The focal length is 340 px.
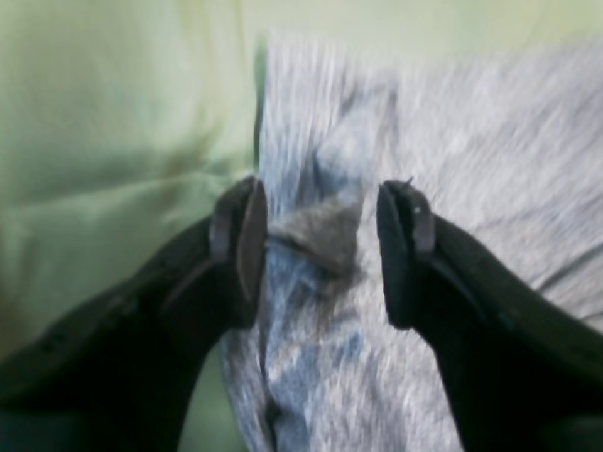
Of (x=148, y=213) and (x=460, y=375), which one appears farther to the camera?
(x=148, y=213)

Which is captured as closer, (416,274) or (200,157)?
(416,274)

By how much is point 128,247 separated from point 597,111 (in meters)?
0.248

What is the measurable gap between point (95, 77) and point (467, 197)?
17.9cm

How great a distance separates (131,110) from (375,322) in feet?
0.470

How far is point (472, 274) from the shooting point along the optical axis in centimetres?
6.7

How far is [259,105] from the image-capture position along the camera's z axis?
0.513 ft

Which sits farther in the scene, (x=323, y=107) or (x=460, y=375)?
(x=323, y=107)

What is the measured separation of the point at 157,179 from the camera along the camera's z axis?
0.512 feet

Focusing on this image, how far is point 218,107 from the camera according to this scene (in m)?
0.153

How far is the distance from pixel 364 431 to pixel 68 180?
0.182m

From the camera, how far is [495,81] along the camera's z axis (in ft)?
0.542

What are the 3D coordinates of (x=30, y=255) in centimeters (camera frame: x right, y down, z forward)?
(-11.4, 1.2, 15.2)

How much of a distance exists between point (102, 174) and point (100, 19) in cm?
6.1

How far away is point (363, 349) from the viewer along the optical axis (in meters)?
0.160

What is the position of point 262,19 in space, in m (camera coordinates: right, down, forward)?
(-0.016, -0.089, 0.149)

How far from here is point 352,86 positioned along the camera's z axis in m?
0.157

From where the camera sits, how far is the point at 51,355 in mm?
56

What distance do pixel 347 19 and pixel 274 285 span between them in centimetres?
12.4

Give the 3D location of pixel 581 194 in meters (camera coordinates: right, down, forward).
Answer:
(0.158, -0.018, 0.181)

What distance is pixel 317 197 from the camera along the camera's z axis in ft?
0.516
